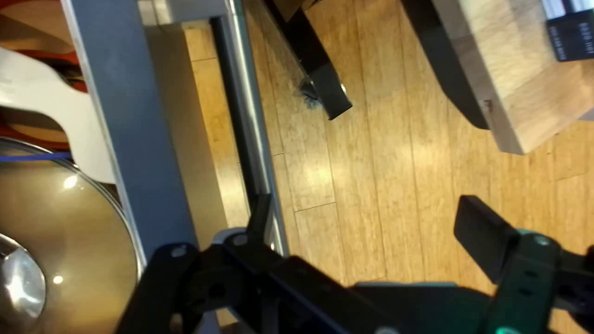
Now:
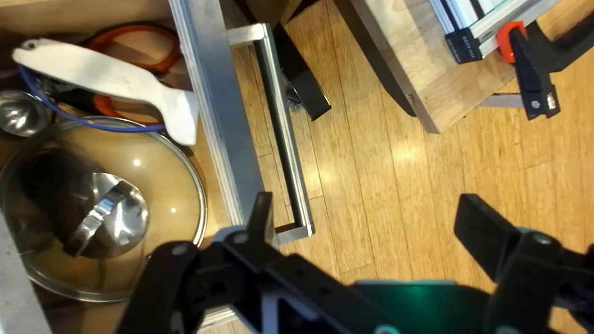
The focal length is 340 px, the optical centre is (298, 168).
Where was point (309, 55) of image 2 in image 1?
[330, 46]
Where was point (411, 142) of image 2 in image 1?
[435, 147]
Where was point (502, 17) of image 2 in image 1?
out of view
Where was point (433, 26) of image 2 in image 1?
[531, 7]
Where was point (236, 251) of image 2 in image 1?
on the gripper
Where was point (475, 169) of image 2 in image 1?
[503, 179]
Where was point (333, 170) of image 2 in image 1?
[349, 174]
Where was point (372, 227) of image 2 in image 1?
[387, 238]
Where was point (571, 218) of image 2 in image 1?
out of view
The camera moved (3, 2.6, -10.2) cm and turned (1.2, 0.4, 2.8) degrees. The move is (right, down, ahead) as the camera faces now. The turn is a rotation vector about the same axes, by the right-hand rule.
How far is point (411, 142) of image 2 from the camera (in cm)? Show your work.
Same point in image 1: (435, 147)
Lens distortion: small
Without the rotation = (435, 147) rotated by (-1.2, -0.4, -2.8) degrees = (431, 148)
Parallax in x = 431 − 411 = 20 px
Pixels from centre = 431 − 298 = 133 px
Depth = (focal length × move right − pixels from centre × move ahead) ÷ parallax = (340 × 3 − 133 × (-10.2)) ÷ 20 = (1020 − (-1356.6)) ÷ 20 = 2376.6 ÷ 20 = 118.8 cm
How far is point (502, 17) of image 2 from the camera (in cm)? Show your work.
Same point in image 1: out of view, so can't triangulate
Estimated depth ≈ 35.9 cm
